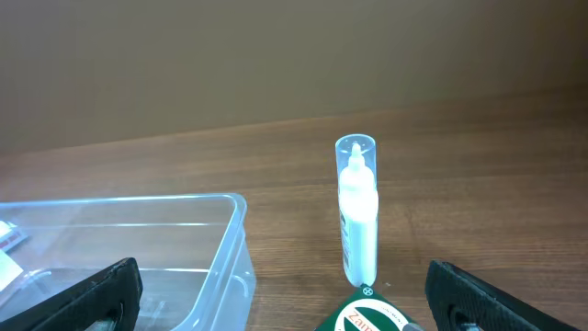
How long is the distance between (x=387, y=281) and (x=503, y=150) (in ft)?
0.911

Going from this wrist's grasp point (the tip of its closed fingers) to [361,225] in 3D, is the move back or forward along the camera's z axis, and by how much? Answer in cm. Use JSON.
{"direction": "forward", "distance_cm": 12.6}

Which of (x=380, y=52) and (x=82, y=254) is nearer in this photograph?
(x=82, y=254)

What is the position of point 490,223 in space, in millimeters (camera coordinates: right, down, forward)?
(208, 62, 309)

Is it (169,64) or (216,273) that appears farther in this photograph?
(169,64)

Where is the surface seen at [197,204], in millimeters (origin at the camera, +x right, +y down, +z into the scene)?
(-85, 36, 271)

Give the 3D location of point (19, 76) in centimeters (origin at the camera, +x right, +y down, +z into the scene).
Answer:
(-55.9, -18.1, 60.9)

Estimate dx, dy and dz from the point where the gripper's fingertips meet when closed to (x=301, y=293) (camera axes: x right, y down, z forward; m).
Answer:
(0.010, 0.086, 0.184)

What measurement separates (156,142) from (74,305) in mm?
628

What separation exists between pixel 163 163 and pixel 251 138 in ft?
0.556

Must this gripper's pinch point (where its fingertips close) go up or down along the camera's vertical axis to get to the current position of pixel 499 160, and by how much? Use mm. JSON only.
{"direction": "up", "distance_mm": 40}

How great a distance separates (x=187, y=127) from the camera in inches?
25.34

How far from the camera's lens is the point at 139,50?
559 mm

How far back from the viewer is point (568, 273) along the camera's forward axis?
252 millimetres

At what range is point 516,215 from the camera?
12.31 inches

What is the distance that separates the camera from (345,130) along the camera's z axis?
537 mm

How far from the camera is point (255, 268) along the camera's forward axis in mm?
313

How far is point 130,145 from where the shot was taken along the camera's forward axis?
0.644 m

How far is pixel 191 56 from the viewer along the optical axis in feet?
1.835

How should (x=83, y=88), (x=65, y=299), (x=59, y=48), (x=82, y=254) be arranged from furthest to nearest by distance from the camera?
(x=83, y=88)
(x=59, y=48)
(x=82, y=254)
(x=65, y=299)

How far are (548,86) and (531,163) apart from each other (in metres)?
0.266

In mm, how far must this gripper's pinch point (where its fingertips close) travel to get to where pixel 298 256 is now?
231

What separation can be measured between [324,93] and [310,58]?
0.072m

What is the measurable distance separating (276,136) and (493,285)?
0.402 metres

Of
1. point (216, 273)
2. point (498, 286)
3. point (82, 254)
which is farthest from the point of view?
point (82, 254)

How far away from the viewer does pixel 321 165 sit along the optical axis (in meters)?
0.455
